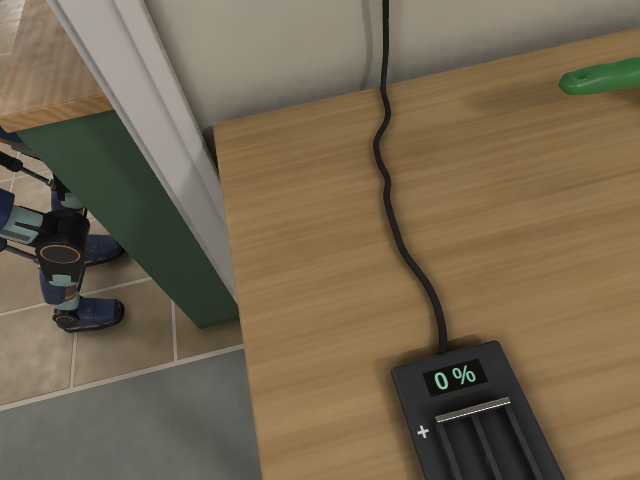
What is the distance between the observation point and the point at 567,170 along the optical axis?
0.385 meters

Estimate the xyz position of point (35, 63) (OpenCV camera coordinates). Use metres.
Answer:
(-0.424, -0.263, 0.631)

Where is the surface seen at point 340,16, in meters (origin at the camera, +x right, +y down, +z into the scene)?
(0.020, -0.218, 0.413)

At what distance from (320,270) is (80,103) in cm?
45.5

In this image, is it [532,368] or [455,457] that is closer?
[455,457]

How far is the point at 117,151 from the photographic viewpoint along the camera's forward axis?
2.209 feet

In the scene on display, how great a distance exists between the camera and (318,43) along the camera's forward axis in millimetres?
431

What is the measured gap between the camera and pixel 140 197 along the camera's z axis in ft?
2.525

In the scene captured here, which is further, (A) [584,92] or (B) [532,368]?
(A) [584,92]

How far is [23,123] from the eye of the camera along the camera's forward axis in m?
0.587

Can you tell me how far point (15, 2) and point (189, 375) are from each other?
2.561m

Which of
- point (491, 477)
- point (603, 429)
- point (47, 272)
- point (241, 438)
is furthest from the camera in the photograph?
point (241, 438)

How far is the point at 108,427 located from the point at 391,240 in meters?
1.153

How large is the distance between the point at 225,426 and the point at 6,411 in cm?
64.7

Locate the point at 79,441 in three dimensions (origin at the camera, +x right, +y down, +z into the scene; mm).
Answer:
(-655, 549, 1154)

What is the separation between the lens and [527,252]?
13.58 inches

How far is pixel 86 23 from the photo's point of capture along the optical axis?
0.354 m

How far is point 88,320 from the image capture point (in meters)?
1.275

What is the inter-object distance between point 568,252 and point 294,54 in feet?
1.040

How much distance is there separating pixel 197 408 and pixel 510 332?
106.4 centimetres

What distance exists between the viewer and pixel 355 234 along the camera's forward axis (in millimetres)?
368

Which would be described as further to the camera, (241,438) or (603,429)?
(241,438)

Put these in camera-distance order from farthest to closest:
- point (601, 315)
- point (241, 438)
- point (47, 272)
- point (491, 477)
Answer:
point (241, 438)
point (47, 272)
point (601, 315)
point (491, 477)
